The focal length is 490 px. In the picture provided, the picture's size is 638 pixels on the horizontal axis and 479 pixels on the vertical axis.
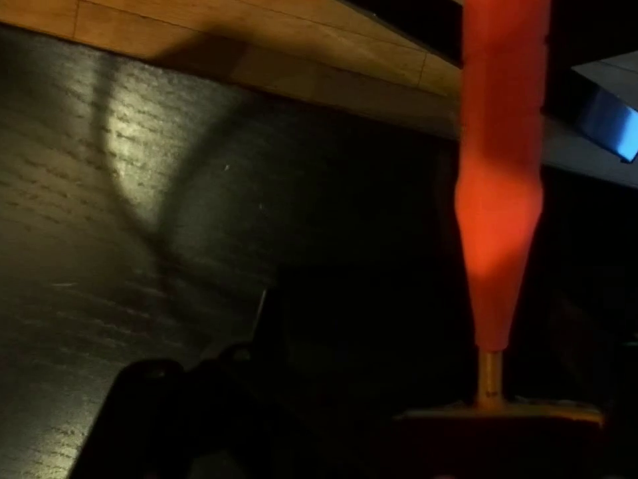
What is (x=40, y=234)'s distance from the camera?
6.84 inches

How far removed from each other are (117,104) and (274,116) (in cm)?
5.2

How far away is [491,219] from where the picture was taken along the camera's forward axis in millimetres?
149

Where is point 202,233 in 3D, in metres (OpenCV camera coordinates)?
(-0.041, -0.002, 0.175)

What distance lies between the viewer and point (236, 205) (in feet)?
0.567

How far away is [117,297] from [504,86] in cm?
14.8

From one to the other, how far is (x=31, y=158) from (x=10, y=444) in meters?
0.112

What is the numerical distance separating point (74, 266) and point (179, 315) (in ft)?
0.133

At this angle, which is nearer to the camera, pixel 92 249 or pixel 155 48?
pixel 92 249

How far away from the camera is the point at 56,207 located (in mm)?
172

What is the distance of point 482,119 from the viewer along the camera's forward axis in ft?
0.472

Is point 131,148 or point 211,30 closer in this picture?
point 131,148

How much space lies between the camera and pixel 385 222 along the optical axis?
0.175 m

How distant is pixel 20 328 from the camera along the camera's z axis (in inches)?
7.15

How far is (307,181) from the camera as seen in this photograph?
17.1cm

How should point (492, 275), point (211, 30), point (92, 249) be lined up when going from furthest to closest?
point (211, 30)
point (92, 249)
point (492, 275)

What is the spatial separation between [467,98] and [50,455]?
0.203 meters

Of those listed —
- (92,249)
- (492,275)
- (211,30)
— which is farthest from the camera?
(211,30)

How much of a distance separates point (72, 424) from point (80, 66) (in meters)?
0.133

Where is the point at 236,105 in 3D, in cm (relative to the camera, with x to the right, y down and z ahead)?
(-2.8, -4.5, 16.5)

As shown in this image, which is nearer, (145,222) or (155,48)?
(145,222)

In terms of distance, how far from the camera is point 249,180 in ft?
0.561

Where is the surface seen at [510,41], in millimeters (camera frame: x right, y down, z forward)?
(54, -56, 137)
